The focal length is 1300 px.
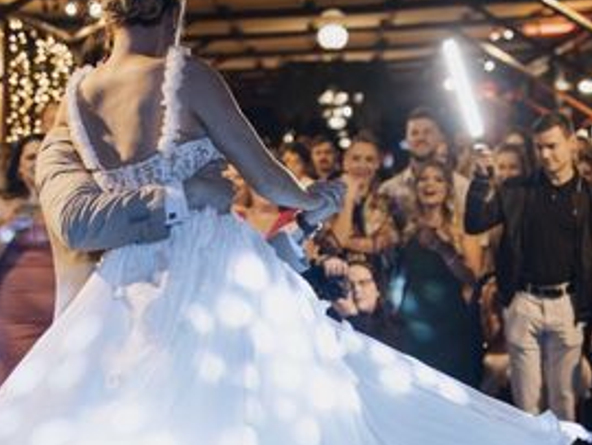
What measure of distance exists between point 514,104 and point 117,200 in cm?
2590

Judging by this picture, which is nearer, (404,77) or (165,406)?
(165,406)

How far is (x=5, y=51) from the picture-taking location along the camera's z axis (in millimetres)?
18215

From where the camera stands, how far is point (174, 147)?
3.03 m

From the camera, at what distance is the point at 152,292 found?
2.97 meters

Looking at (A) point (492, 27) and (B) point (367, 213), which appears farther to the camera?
(A) point (492, 27)

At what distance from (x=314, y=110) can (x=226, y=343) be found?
87.2 ft

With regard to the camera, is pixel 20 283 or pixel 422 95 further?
pixel 422 95

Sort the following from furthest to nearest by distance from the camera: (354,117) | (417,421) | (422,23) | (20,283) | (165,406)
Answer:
(354,117)
(422,23)
(20,283)
(417,421)
(165,406)

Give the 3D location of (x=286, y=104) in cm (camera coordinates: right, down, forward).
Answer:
(-22, -261, 2909)

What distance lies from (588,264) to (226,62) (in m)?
21.7

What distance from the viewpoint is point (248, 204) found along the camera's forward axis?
6665mm

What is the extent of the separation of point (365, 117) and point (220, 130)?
89.8 feet

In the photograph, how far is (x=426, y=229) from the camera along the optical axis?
6042 millimetres

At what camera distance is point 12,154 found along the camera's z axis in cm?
625

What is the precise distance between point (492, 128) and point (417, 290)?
18498mm

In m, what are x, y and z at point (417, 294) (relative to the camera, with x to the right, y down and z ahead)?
(0.56, 0.33, 5.98)

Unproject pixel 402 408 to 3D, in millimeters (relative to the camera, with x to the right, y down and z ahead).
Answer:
(274, 480, 3322)

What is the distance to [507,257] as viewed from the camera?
6.07 meters

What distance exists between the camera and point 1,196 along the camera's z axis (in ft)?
20.2

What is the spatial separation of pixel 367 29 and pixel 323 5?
13.8 feet

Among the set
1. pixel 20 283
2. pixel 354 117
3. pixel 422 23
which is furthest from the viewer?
pixel 354 117

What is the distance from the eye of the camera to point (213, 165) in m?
3.13
